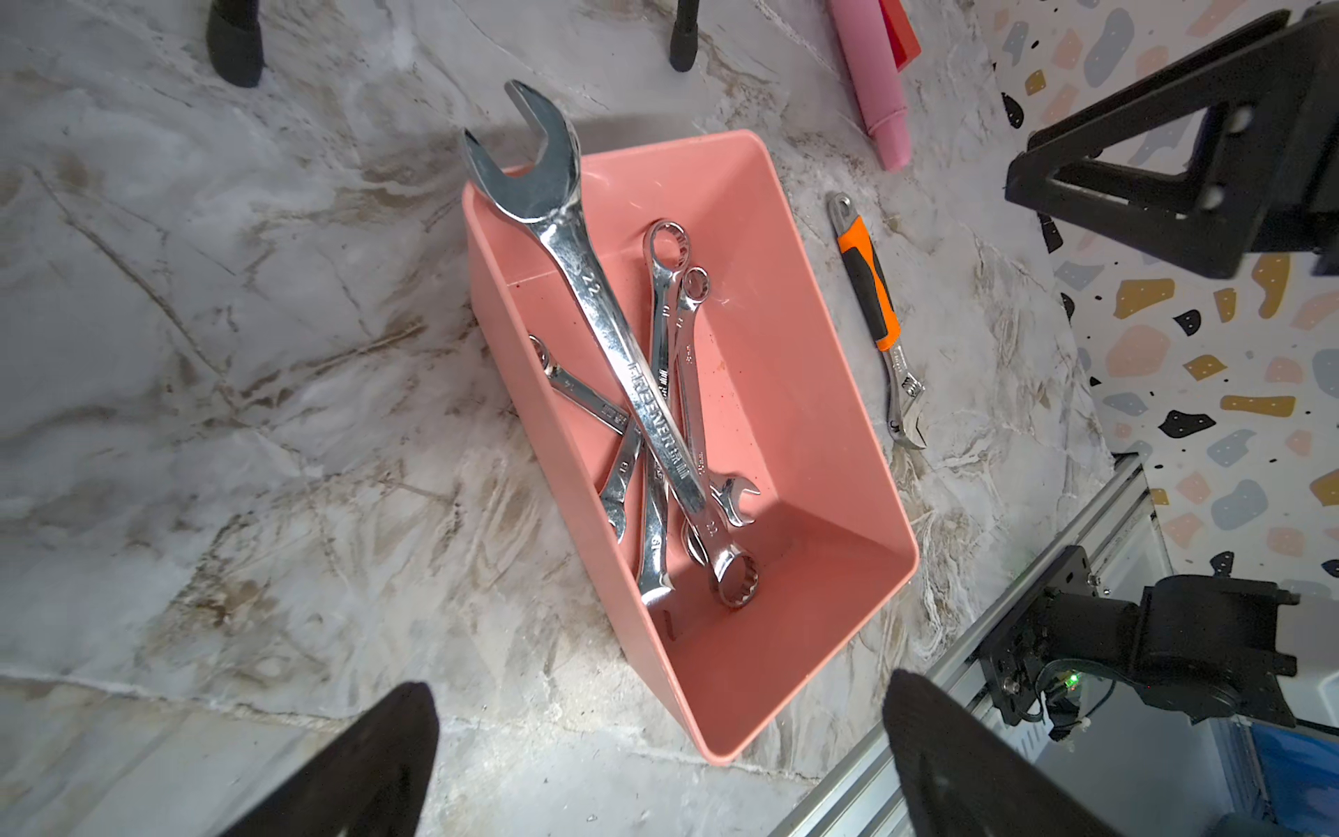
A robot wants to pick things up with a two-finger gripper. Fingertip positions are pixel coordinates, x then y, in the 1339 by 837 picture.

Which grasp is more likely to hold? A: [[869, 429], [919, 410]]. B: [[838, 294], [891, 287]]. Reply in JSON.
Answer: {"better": "B", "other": "off_balance"}

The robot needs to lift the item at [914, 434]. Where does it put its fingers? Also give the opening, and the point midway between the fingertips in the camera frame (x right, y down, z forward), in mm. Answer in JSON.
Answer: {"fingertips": [[859, 346], [902, 322]], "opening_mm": 62, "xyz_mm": [179, -78, 385]}

